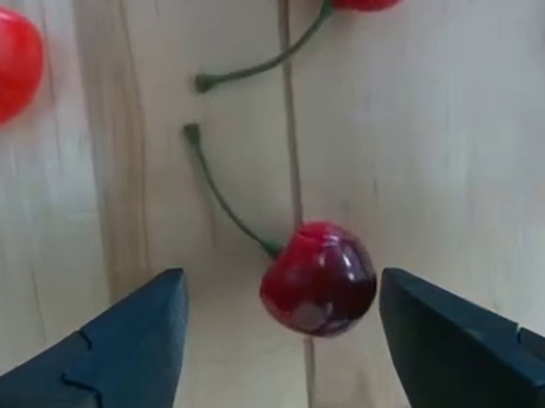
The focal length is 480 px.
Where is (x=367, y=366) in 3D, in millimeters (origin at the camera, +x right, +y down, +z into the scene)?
(24, 41, 120)

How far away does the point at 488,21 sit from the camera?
11.5 cm

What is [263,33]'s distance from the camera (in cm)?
10.6

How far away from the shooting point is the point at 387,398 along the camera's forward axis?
0.12m

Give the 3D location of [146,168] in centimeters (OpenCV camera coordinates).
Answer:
(-2.8, -0.8, 10.4)

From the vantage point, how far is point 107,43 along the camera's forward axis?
100mm

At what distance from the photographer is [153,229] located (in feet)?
0.35

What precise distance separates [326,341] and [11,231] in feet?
0.25

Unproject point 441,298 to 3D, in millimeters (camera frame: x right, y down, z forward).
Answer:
(31, 17, 89)

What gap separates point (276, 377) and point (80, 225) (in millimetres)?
59

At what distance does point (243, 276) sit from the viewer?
0.11m

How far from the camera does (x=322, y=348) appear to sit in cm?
11.7

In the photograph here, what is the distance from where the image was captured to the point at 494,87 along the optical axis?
11.7 cm

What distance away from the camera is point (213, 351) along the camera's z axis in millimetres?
112

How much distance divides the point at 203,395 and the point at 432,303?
0.194 feet

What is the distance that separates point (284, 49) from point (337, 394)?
0.276 feet

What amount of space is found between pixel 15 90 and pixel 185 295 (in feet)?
0.17
